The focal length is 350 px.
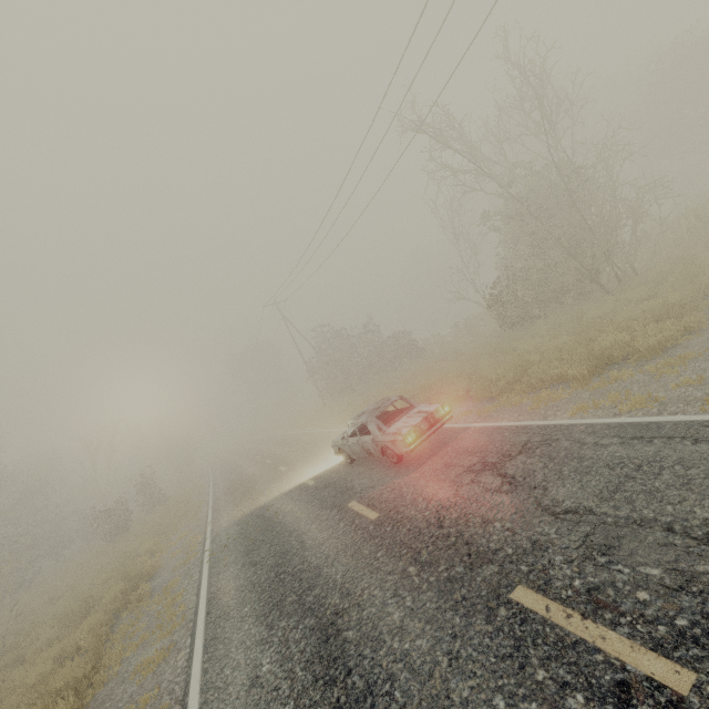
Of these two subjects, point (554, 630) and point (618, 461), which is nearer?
point (554, 630)

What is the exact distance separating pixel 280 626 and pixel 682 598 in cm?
493

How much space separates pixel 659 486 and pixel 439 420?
492 cm

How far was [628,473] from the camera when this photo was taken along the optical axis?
4.43 m

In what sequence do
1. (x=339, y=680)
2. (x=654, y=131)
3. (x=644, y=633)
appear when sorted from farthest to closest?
(x=654, y=131), (x=339, y=680), (x=644, y=633)

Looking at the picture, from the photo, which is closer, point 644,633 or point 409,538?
point 644,633

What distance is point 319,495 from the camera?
32.5 feet

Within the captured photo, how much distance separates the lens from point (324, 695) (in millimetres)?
3738

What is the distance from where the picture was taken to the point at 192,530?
1593 cm

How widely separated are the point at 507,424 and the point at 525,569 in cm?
453

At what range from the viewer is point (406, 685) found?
333 cm

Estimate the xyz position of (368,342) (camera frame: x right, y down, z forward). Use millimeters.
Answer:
(1215, -1021, 31109)

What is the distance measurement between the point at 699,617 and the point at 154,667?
27.3 ft

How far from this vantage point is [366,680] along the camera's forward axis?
3.61 m

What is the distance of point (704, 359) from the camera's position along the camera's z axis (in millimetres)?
6516

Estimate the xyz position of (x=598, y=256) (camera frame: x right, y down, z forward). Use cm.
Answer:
(988, -396, 1434)

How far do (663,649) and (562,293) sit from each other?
1747 centimetres

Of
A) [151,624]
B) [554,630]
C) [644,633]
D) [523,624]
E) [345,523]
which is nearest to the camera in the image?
[644,633]

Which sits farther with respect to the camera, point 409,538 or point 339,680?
point 409,538

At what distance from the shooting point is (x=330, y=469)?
11984 millimetres

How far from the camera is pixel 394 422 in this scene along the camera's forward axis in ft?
30.2

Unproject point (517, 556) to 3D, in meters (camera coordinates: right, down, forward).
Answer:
(1.87, 2.31, 4.05)
